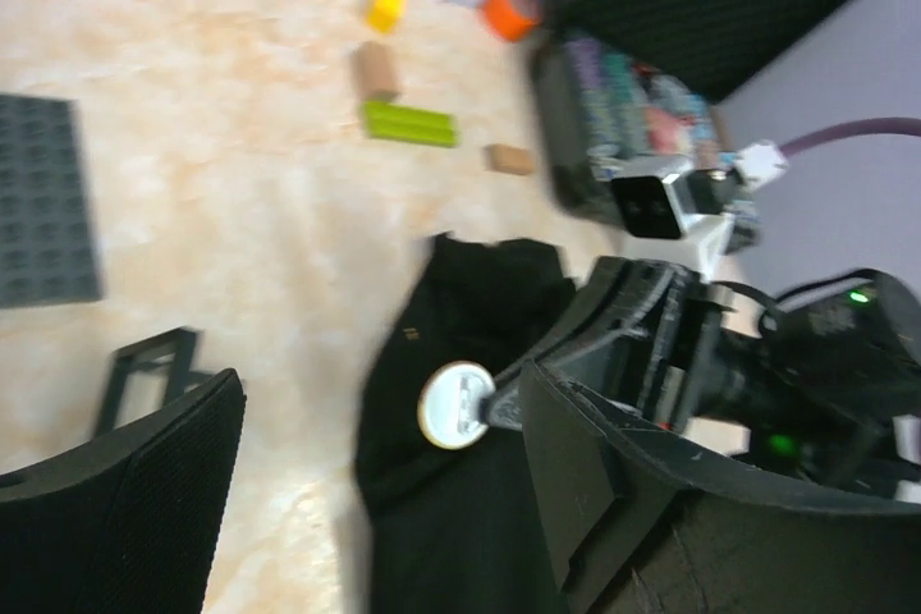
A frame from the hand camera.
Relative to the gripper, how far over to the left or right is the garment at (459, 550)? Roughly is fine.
Right: 45 millimeters

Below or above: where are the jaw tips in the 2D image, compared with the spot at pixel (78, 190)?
Below

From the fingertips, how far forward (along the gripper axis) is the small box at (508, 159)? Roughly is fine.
Around 383 millimeters

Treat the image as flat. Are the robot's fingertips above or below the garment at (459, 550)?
Above

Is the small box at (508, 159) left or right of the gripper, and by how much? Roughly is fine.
Right: 119 millimeters

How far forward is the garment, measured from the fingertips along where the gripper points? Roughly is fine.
Around 24 millimeters

